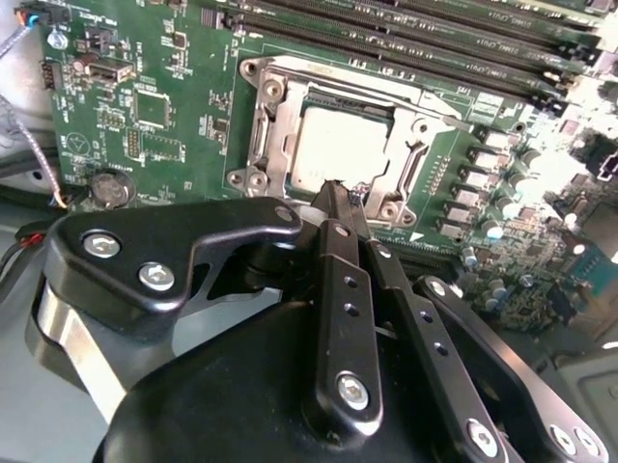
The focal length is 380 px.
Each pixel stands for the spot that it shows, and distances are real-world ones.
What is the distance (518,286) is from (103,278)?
229mm

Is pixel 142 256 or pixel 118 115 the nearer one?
pixel 142 256

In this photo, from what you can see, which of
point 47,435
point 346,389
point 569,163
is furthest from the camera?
point 569,163

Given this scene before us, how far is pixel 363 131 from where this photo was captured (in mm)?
174

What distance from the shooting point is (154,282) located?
7.0 centimetres

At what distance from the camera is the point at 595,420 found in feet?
0.557

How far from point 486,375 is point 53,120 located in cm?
22.0

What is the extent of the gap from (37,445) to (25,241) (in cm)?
10.7

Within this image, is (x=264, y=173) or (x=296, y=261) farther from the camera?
(x=264, y=173)

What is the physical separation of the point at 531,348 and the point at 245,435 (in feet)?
0.790

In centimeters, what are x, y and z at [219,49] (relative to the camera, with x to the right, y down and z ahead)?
(-3.9, -7.9, 16.7)

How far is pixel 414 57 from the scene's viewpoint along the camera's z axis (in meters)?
0.160

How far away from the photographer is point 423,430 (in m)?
0.070

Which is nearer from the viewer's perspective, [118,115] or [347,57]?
[347,57]

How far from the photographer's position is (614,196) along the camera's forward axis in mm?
189

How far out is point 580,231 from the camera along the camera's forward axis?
200 mm

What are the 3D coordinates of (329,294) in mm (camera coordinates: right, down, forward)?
(5, 14, 84)

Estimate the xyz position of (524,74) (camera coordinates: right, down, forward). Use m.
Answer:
(0.091, -0.065, 0.158)

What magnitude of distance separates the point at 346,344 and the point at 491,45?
0.144 m

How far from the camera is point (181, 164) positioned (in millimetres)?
200

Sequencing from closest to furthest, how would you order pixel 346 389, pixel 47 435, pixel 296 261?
pixel 346 389 → pixel 296 261 → pixel 47 435

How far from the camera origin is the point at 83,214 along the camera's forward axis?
0.250ft

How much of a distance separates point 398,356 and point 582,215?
0.555 feet
